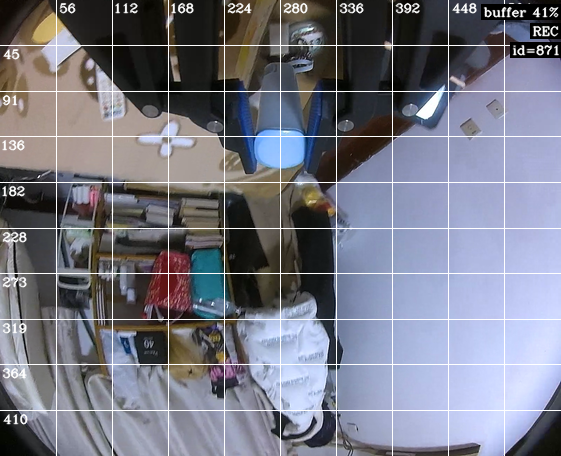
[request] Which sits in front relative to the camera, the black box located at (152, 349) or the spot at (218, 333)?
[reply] the black box located at (152, 349)
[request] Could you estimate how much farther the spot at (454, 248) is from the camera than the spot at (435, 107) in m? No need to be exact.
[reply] around 0.59m
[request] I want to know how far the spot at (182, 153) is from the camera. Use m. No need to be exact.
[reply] around 0.38m
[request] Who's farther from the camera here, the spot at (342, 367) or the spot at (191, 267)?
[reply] the spot at (342, 367)
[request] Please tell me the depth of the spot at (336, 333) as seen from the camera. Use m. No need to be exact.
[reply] around 1.16m
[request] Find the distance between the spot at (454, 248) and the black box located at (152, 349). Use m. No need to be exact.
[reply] around 1.40m
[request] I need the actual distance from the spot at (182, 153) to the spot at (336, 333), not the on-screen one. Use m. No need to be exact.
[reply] around 1.24m
